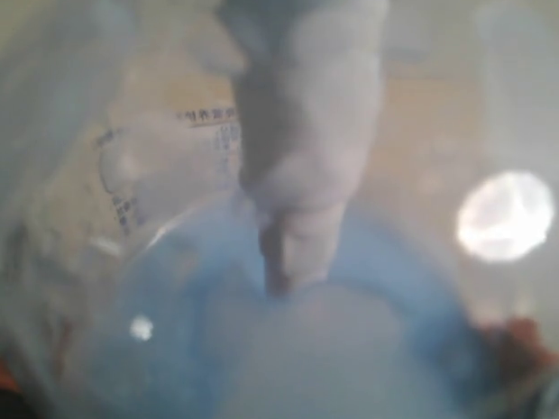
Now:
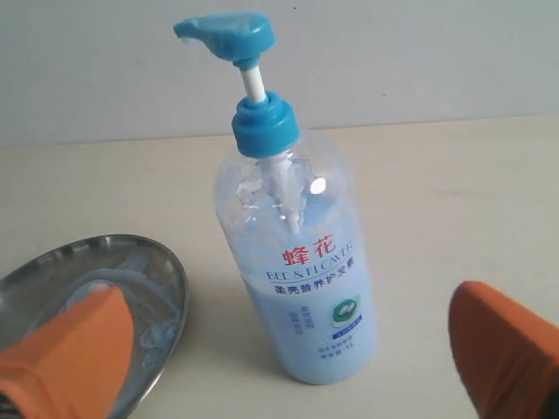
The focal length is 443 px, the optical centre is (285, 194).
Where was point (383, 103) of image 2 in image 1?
out of view
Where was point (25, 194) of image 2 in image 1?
out of view
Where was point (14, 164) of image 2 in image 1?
out of view
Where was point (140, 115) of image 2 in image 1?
out of view
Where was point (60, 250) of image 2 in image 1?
out of view
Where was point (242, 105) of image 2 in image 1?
out of view
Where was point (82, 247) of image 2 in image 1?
out of view
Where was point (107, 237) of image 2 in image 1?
out of view
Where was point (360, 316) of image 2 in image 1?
out of view
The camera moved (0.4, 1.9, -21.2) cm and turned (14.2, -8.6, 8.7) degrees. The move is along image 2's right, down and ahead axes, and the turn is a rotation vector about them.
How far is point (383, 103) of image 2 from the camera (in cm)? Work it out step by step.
In image 1: out of view, so can't triangulate
Depth by eye: about 56.2 cm
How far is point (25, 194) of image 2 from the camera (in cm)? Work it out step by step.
In image 1: out of view, so can't triangulate
Depth by eye: about 64.5 cm
